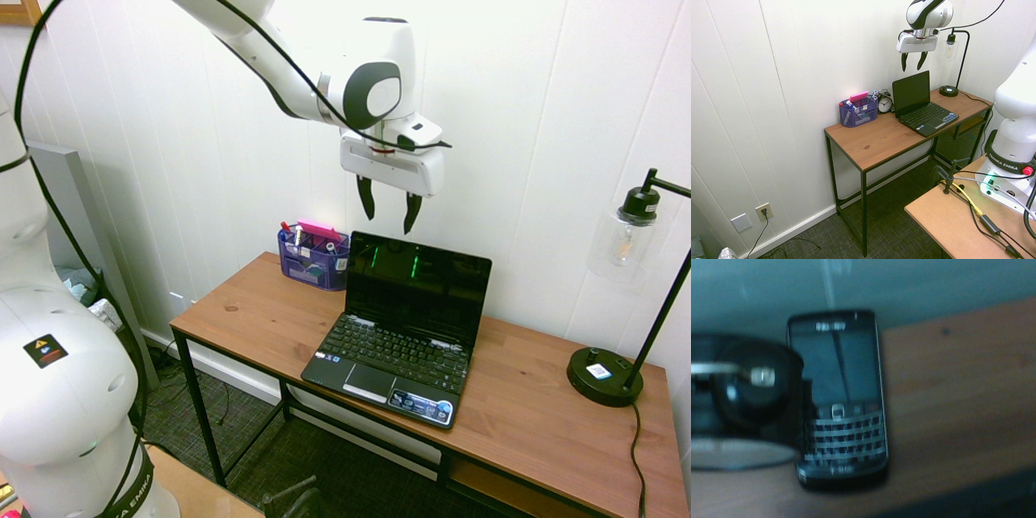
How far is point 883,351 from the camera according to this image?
0.385 m

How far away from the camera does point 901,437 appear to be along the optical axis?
1.238ft

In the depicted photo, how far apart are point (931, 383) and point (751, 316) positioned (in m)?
0.115

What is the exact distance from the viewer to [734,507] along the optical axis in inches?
14.72

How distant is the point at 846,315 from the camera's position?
1.233ft

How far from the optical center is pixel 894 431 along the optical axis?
378 mm

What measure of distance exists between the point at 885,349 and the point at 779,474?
0.317ft

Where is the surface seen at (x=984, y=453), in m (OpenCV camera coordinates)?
(0.070, 0.037, 0.377)

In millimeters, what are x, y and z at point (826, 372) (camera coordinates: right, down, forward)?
(-21, -9, 369)

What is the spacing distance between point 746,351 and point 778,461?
7.6 cm

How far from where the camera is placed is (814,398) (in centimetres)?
36.6

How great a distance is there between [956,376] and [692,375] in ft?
0.538

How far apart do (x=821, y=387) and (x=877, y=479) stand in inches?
2.39

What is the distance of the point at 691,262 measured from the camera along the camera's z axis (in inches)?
11.83

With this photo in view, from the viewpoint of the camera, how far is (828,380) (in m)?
0.368

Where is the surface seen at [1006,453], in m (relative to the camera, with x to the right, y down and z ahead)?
(0.082, 0.037, 0.377)

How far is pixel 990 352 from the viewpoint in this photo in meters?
0.385

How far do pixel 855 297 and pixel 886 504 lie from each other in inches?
4.96
